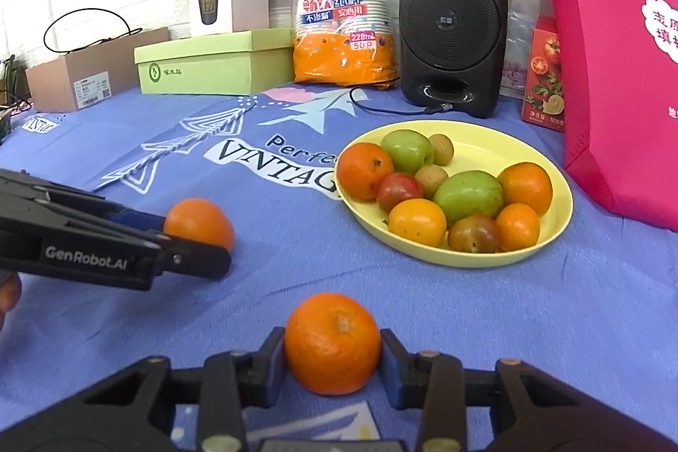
Query: the orange at <333, 345> or the yellow plate nearer to camera
Return JSON.
Result: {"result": "orange"}
